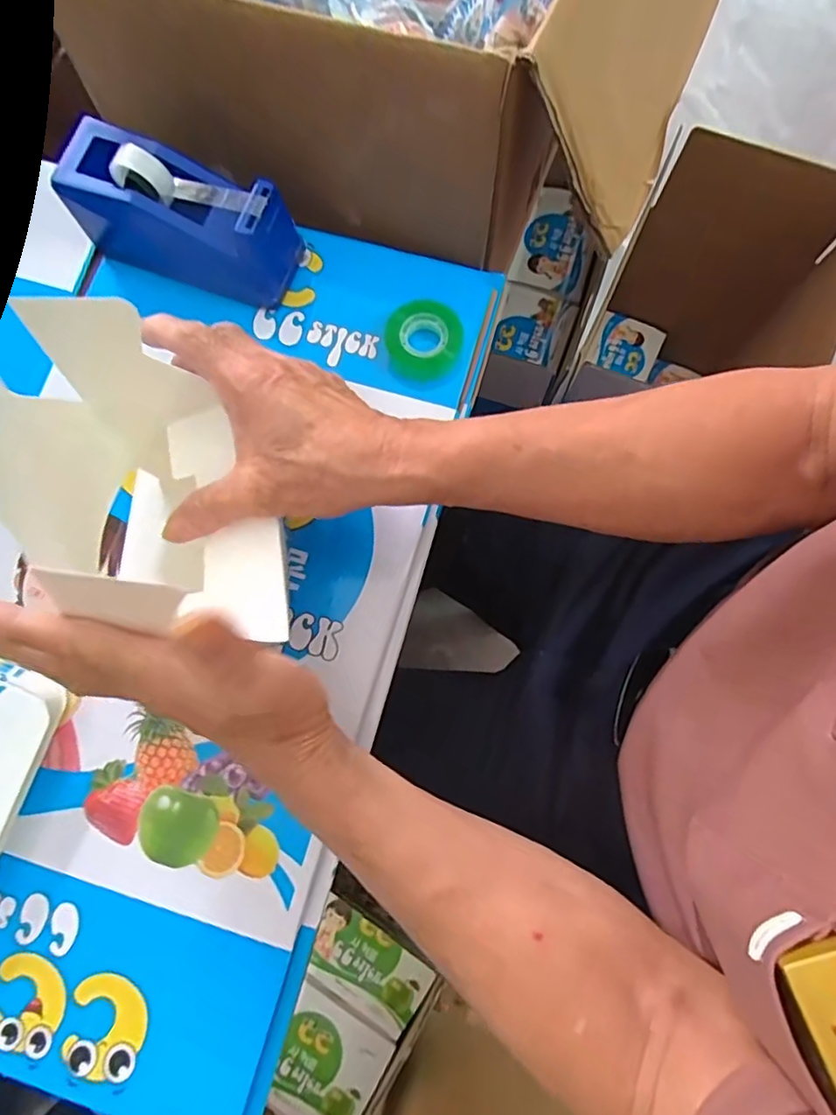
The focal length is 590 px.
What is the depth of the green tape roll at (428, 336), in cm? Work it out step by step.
Edge pixels: (423, 299), (423, 383)
Physical size ≈ 6.0 cm
Size in the image = 383 − 299 = 84 px
Distance from the camera = focal length × physical size / size in the image = 590 × 6.0 / 84 = 42.1 cm
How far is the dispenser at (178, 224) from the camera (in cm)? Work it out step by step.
Edge pixels: (52, 173), (300, 264)
Physical size ≈ 18.5 cm
Size in the image = √((300 − 52)² + (264 − 173)²) = 264 px
Distance from the camera = focal length × physical size / size in the image = 590 × 18.5 / 264 = 41.3 cm
